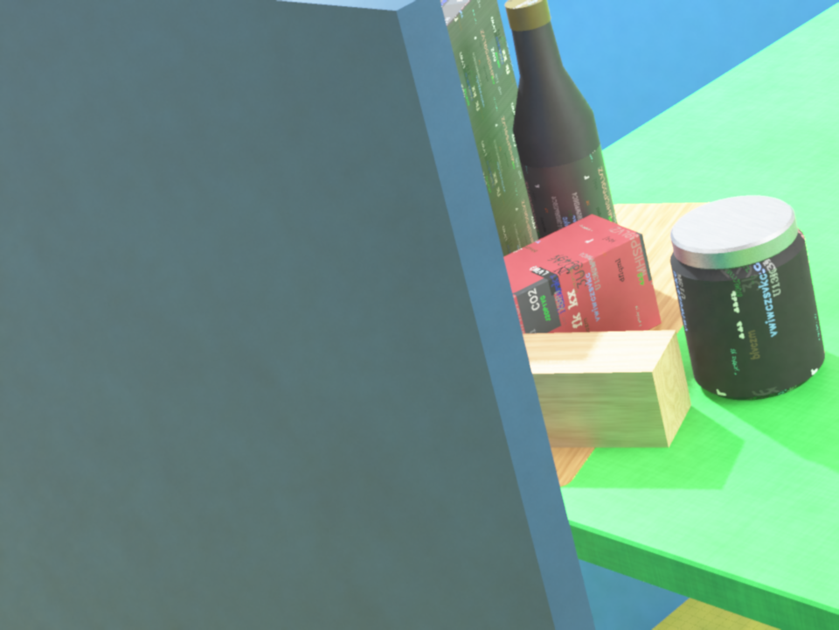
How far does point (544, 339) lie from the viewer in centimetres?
133.9

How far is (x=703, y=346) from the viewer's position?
4.300 feet

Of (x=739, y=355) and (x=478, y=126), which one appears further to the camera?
(x=478, y=126)

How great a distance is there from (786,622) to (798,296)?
9.69 inches

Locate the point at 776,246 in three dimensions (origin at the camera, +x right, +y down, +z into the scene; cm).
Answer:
(22.5, -4.3, 127.3)

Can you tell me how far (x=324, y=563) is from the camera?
90.4 cm

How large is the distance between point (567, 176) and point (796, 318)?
0.230 meters

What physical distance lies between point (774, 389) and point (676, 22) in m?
1.053

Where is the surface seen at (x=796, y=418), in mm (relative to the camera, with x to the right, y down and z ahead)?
(240, 66, 1283)

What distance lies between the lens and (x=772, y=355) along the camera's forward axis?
1.295 meters

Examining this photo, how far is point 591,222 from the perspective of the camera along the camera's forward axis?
1.449m

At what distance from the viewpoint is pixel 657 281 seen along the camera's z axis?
1.506 meters

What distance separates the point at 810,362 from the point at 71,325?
1.765 feet

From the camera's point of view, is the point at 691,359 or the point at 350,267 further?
the point at 691,359

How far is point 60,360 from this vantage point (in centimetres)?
100.6

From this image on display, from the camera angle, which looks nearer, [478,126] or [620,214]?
[478,126]

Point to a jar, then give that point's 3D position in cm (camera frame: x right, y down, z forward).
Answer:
(746,297), at (20.7, -1.1, 127.7)

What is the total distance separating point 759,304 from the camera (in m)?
1.279
